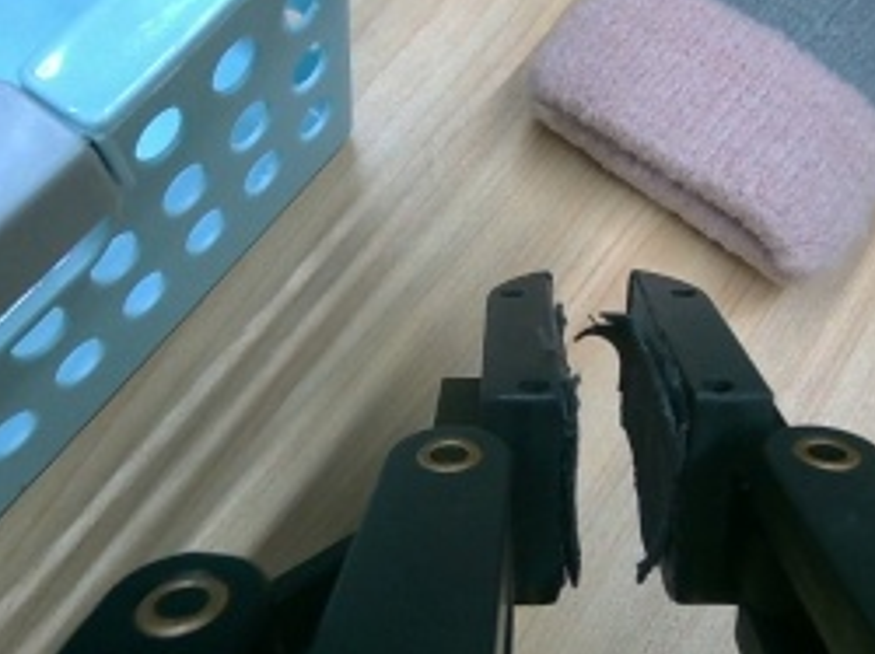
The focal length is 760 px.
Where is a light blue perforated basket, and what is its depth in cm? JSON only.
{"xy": [15, 243], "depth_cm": 7.1}
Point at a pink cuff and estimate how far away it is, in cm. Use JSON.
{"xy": [680, 89], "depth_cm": 16.6}
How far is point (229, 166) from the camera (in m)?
0.126
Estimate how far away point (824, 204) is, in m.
0.160
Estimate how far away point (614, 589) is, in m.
0.148
